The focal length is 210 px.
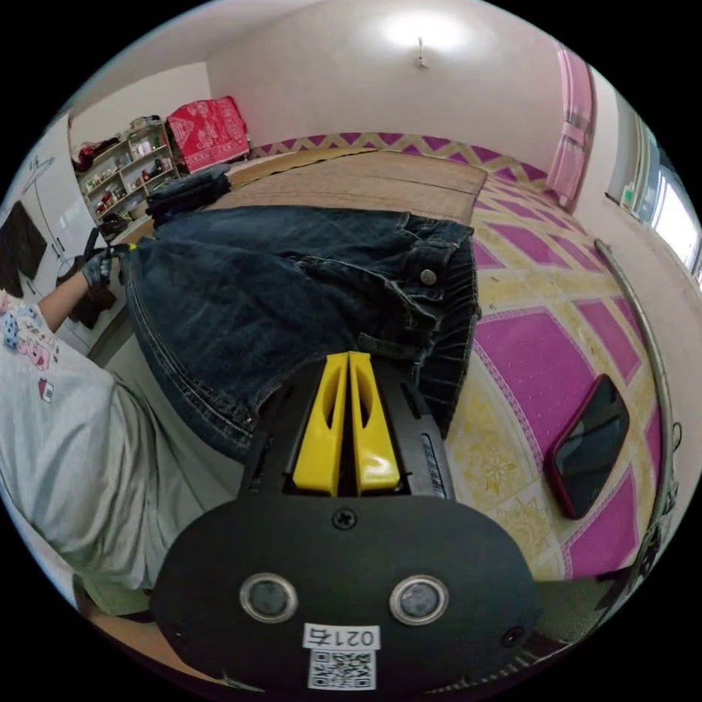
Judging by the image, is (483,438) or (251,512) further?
(483,438)

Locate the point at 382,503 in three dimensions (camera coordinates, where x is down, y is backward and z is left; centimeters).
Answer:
(4.0, -4.6, -0.8)

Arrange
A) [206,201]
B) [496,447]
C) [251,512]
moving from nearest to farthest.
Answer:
1. [251,512]
2. [496,447]
3. [206,201]

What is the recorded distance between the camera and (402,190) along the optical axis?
21.27 inches

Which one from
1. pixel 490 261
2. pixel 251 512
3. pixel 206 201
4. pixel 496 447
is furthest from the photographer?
pixel 206 201

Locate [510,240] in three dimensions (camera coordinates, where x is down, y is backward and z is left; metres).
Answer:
(-0.261, -0.373, -0.375)

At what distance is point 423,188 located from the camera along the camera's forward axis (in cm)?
56.5

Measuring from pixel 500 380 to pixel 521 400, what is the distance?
0.106 ft

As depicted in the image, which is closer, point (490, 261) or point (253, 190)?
point (490, 261)

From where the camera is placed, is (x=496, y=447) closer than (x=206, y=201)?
Yes

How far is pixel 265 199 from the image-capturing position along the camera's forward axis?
56.8cm

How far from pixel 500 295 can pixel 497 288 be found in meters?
0.02

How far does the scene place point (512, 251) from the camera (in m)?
0.34

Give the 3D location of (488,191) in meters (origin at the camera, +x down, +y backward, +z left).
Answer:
(-0.708, -0.656, -0.606)

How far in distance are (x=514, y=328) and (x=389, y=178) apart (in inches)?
30.25

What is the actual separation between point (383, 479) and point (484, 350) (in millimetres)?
206

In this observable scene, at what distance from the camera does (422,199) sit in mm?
483

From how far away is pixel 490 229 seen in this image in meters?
0.40

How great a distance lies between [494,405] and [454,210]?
50.7cm

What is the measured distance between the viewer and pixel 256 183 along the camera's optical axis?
2.440 feet

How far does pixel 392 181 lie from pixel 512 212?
439mm

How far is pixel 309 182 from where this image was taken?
2.129 ft

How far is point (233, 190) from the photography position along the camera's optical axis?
0.73 m
